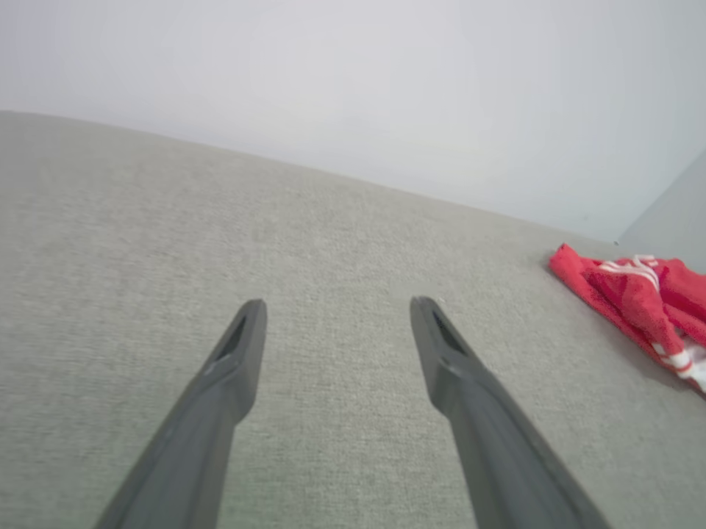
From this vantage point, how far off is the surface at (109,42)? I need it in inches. Around 15.8 in.
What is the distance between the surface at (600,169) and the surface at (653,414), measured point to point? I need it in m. Around 0.514 m.
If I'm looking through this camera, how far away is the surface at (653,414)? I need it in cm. Around 25.8 cm.
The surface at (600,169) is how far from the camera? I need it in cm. Around 63.5 cm.
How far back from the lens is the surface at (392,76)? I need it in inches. Around 18.8 in.
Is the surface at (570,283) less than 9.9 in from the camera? No.
